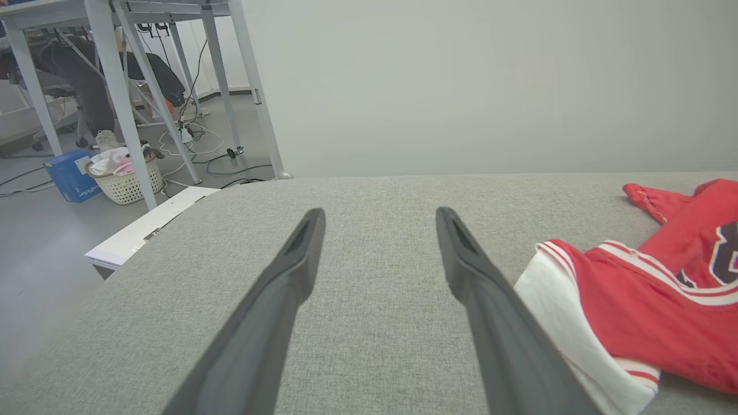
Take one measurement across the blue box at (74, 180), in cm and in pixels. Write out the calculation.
Real span ≈ 21.2 cm
Endpoints: (64, 154), (83, 200)
Apparent span = √((83 − 64)² + (200 − 154)²) = 50 px
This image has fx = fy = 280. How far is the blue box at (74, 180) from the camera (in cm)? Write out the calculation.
Distance from the camera = focal length × real span / apparent span = 280 × 21.2 / 50 = 118.7 cm
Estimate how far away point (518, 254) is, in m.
0.261
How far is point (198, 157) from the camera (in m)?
1.558
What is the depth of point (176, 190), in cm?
122.6
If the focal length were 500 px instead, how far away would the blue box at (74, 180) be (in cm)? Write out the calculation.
Distance from the camera = focal length × real span / apparent span = 500 × 21.2 / 50 = 212.0 cm
